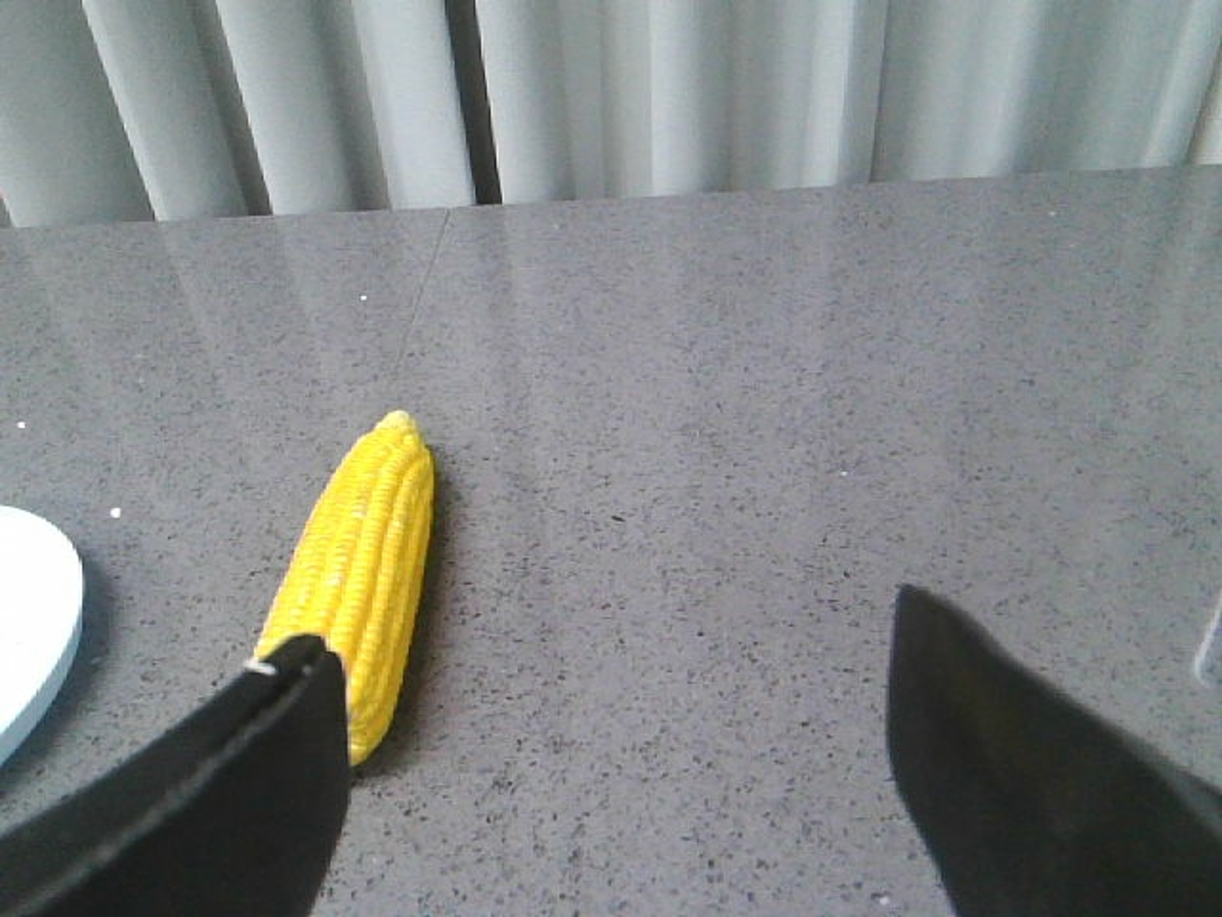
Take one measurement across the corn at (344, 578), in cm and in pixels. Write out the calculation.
Real size ≈ 4.7 cm
Edge pixels: (291, 563), (418, 599)
Size in the image = √((418 - 291)² + (599 - 563)²) = 132 px
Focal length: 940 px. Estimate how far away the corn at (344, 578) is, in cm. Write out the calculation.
Depth = focal length · real size / size in the image = 940 · 4.7 / 132 = 33.5 cm
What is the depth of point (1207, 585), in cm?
36.4
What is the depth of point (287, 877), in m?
0.10
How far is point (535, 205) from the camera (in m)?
0.69
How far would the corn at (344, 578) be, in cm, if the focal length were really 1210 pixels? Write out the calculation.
Depth = focal length · real size / size in the image = 1210 · 4.7 / 132 = 43.1 cm
